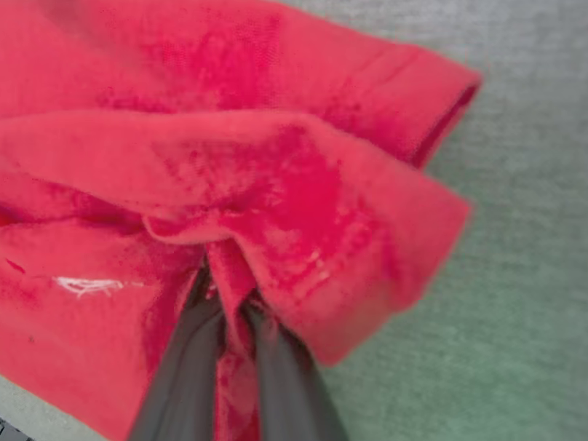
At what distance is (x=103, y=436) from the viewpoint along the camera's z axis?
0.117 m

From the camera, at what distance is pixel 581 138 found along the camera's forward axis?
0.256 ft

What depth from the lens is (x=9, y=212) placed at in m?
0.117

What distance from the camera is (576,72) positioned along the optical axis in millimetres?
78

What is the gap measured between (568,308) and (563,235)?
15mm

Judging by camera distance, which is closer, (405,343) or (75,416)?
(405,343)

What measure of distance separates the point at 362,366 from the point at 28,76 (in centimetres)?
12.8

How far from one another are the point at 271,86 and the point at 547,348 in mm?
84

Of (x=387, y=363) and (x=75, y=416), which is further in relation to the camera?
(x=75, y=416)

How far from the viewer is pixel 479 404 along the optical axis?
8.7 cm

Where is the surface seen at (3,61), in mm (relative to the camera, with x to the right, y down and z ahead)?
(-92, -52, 98)

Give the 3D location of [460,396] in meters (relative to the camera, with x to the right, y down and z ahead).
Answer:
(0.038, 0.041, 0.088)

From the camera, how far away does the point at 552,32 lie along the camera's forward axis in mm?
78

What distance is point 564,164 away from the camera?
0.079 meters

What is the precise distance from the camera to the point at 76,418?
0.119 metres

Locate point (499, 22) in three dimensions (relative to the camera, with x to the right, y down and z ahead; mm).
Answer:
(41, -40, 80)

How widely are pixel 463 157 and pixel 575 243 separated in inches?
1.08

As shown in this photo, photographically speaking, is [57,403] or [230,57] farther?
[57,403]

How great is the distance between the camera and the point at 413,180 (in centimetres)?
7.4

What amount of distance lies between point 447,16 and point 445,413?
8.9 centimetres

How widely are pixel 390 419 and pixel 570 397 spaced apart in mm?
38
